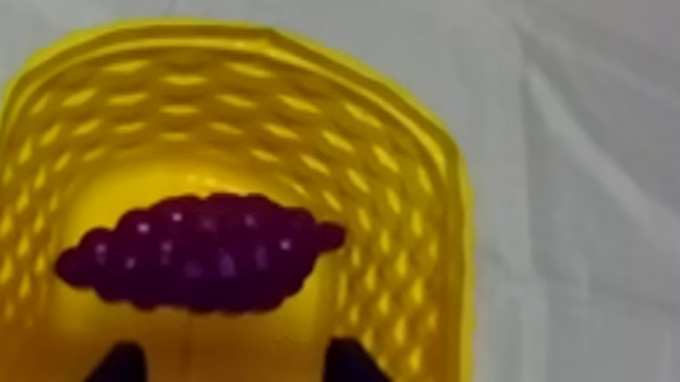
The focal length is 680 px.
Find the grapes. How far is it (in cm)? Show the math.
Location: (203, 253)
Endpoints: (61, 252), (323, 252)
Apparent size = 323 − 61 = 262 px
Physical size ≈ 11.2 cm
Distance = focal length × physical size / apparent size = 680 × 11.2 / 262 = 29.1 cm
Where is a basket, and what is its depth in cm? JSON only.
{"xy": [23, 229], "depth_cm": 25.5}
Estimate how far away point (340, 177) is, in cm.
31.4
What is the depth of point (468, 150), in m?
0.385
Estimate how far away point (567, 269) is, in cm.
37.2
